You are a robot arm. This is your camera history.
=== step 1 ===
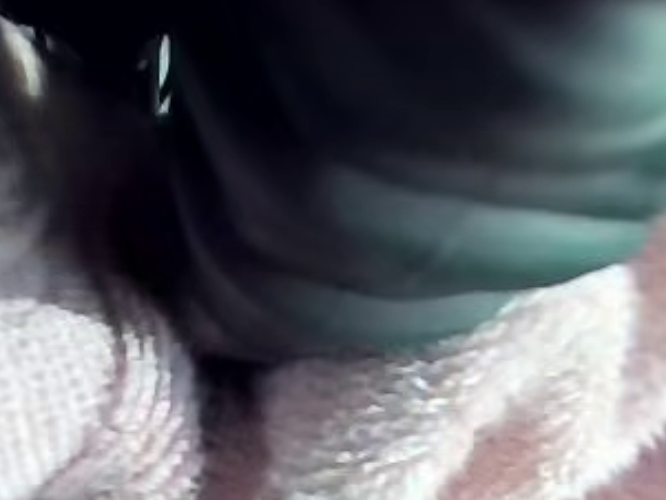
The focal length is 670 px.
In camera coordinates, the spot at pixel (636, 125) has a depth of 64 mm.
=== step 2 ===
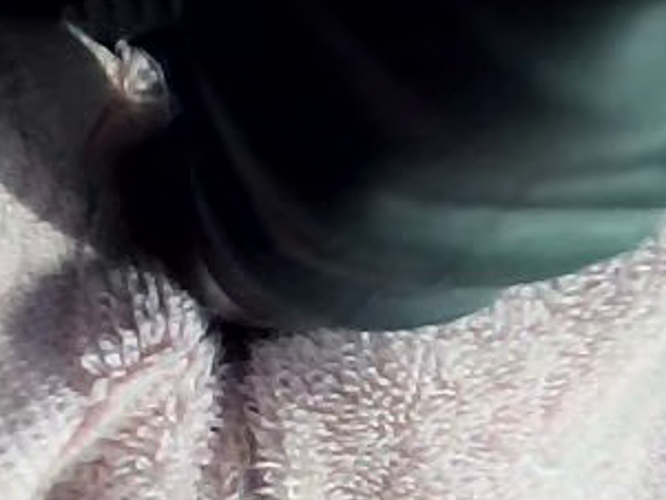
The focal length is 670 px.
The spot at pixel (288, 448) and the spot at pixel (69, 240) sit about 34 mm from each other.
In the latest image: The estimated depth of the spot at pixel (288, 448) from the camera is 75 mm.
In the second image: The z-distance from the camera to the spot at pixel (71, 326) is 62 mm.
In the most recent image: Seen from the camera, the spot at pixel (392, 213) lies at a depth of 57 mm.
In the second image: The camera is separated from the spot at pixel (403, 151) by 55 mm.
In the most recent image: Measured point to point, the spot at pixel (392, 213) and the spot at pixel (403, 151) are 5 mm apart.
